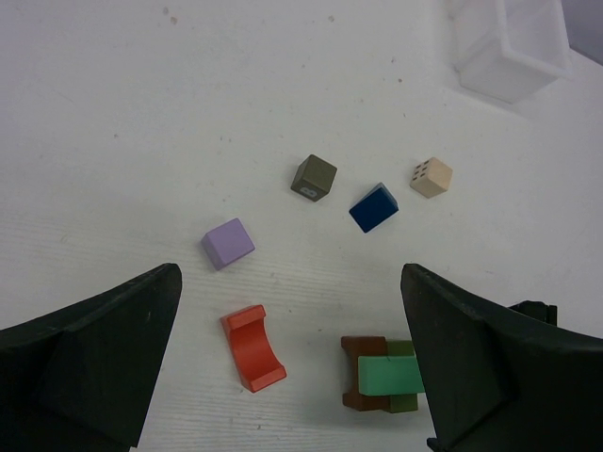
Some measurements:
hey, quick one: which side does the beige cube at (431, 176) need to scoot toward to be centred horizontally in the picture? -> left
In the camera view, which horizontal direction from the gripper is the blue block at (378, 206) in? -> right
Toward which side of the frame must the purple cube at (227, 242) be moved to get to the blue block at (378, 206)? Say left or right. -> right
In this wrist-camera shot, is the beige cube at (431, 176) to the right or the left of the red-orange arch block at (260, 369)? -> right
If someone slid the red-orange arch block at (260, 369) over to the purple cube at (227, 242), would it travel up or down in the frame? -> up
